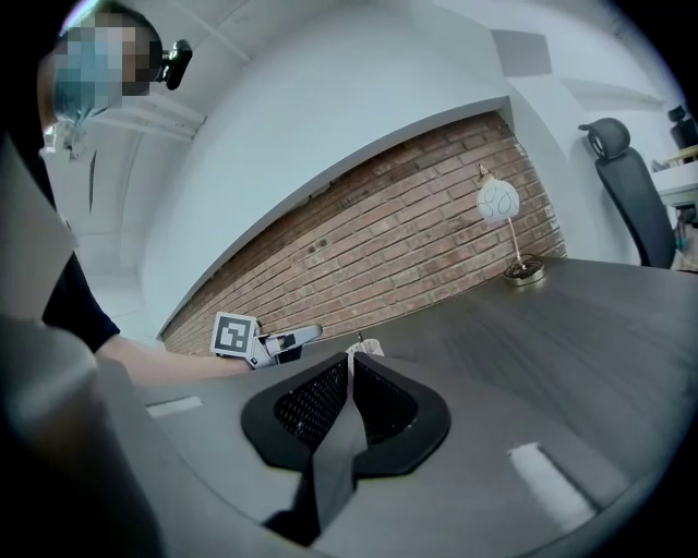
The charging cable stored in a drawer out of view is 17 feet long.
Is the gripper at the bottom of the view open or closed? It looks closed.
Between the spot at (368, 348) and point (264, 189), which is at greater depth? Point (264, 189)
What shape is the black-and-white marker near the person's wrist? The marker is square.
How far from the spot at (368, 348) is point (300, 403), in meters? 0.333 m
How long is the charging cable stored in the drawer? The charging cable is 17 feet long.
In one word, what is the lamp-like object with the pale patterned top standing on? Table
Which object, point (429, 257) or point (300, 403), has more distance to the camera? Point (429, 257)
